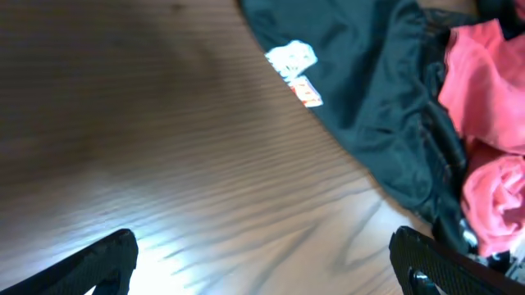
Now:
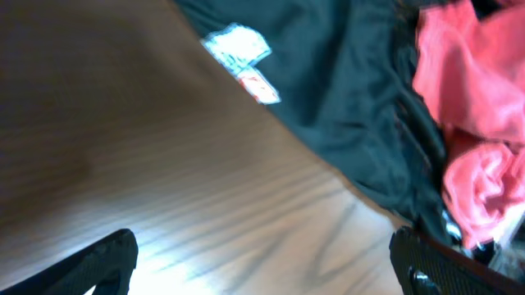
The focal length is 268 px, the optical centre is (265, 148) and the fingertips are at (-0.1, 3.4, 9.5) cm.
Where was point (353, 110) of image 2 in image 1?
[384, 117]
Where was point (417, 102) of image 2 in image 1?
[442, 113]
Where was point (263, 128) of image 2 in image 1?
[304, 127]
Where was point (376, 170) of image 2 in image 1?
[401, 173]
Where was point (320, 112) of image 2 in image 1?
[357, 116]
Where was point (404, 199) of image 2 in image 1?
[426, 202]
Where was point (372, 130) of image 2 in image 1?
[400, 137]
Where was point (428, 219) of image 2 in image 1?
[447, 224]
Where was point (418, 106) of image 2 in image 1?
[443, 117]
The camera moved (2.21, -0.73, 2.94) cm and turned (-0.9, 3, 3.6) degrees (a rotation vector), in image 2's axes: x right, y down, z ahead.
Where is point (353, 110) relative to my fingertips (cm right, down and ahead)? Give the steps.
Match in image 1: (384, 117)
Lens distortion: small
Without the rotation = (384, 117) rotated by (0.9, -3, -3.6) degrees = (366, 107)
Disparity in x = 366 - 353 = 13 px
Pixels from centre = 366 - 265 = 101 px
Depth = (focal length × move right - pixels from centre × move ahead) / disparity = (268 × 2.21 - 101 × 2.94) / 13 = (592.28 - 296.94) / 13 = 295.34 / 13 = 22.7 cm
Right of the camera ≈ 7.6 cm
Down from the camera ≈ -3.3 cm
From the fingertips = (right, down, depth) - fingertips = (7.6, -3.3, 22.7) - (-0.1, 3.4, 9.5) = (7.7, -6.7, 13.2) cm
Is that point where the fingertips would close? no
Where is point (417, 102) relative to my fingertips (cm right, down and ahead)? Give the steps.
Match in image 1: (442, 113)
Lens distortion: small
Without the rotation = (442, 113) rotated by (0.9, -3, -3.6) degrees = (420, 100)
Disparity in x = 420 - 417 = 3 px, too small to triangulate
Depth by eye ≈ 28.7 cm
Right of the camera ≈ 16.6 cm
Down from the camera ≈ -5.0 cm
From the fingertips = (right, down, depth) - fingertips = (16.6, -5.0, 28.7) - (-0.1, 3.4, 9.5) = (16.7, -8.4, 19.2) cm
Is that point where the fingertips would close? no
